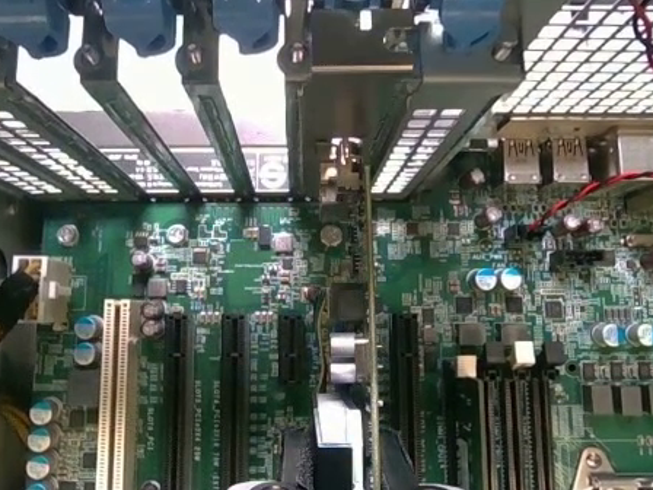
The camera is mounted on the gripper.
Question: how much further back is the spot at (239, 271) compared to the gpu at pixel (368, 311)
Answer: Approximately 2.4 inches

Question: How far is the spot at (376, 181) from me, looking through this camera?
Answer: Approximately 7.5 inches

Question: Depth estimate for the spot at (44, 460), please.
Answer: Approximately 7.7 inches

